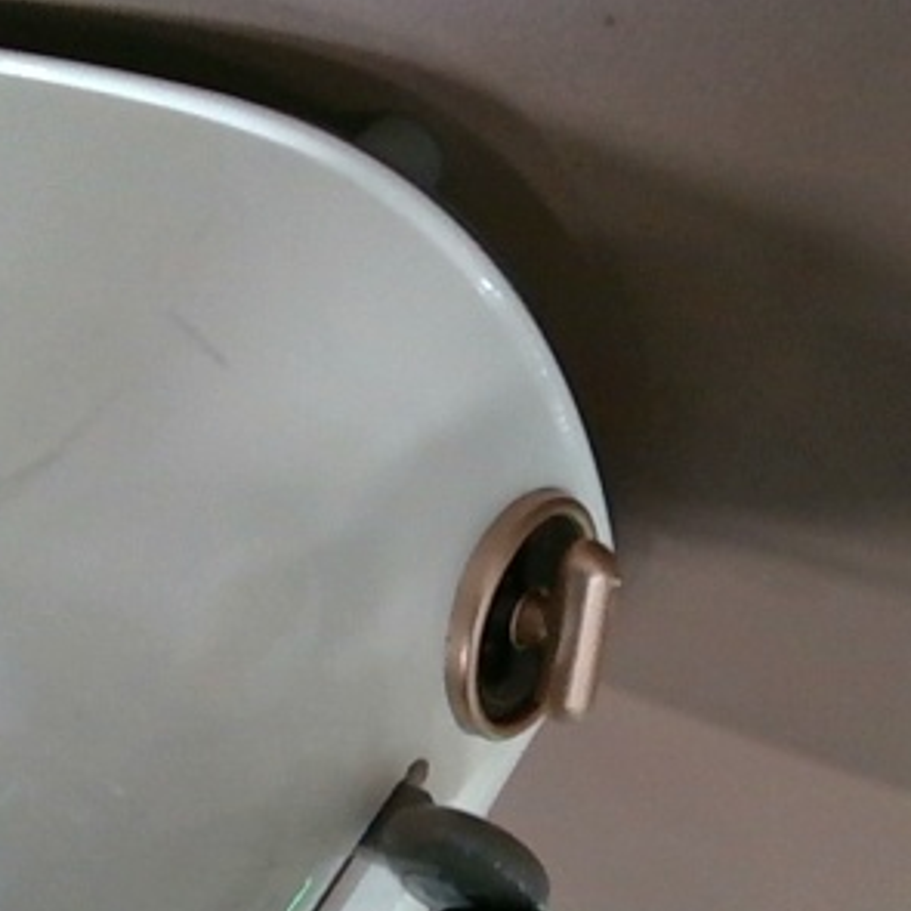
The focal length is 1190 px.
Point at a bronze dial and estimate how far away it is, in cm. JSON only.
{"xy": [520, 619], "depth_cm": 17.6}
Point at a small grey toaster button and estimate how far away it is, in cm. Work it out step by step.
Position in the image: (399, 149)
Edges: (371, 124), (443, 172)
Apparent size = sqrt((443 - 371)**2 + (172 - 124)**2) = 87 px
Physical size ~ 1.3 cm
Distance = focal length * physical size / apparent size = 1190 * 1.3 / 87 = 17.8 cm
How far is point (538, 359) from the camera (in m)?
0.173
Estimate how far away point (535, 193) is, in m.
0.176
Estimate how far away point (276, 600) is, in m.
0.143
